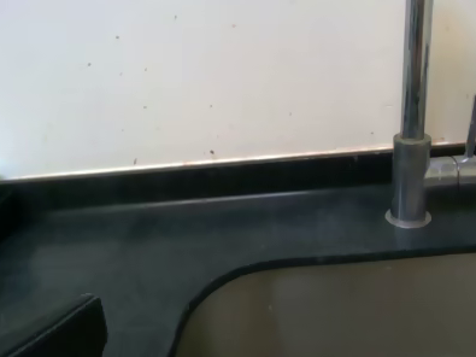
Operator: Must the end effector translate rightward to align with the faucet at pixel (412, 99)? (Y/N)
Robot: Y
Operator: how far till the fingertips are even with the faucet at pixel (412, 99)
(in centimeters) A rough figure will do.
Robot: 30 cm
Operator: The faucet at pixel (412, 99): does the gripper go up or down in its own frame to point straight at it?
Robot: down
